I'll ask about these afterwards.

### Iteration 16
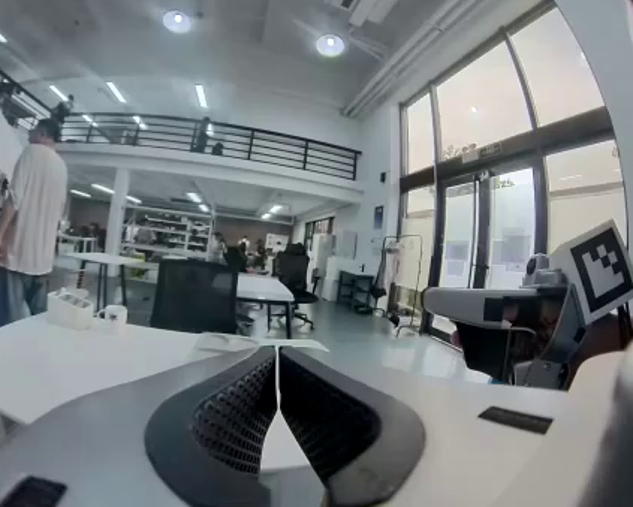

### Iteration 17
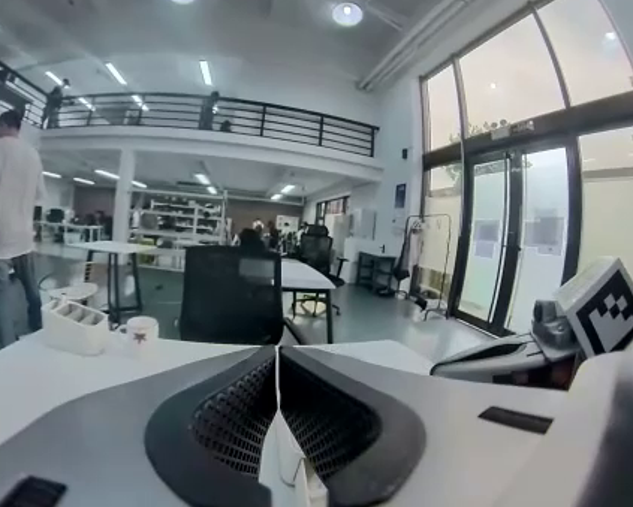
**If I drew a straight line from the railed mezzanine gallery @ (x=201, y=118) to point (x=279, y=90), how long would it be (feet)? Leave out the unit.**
6.0

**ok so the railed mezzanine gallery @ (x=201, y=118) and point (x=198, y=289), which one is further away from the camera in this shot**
railed mezzanine gallery @ (x=201, y=118)

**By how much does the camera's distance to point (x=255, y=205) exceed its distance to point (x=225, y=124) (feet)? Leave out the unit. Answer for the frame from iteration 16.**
4.7

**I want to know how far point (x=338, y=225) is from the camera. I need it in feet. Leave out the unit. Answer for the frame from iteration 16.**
20.0

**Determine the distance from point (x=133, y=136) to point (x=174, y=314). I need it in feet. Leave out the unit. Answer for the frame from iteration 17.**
12.0

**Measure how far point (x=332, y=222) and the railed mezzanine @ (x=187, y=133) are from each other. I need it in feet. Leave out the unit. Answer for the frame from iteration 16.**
14.2

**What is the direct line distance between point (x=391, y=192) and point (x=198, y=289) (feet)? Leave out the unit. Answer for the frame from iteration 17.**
14.5

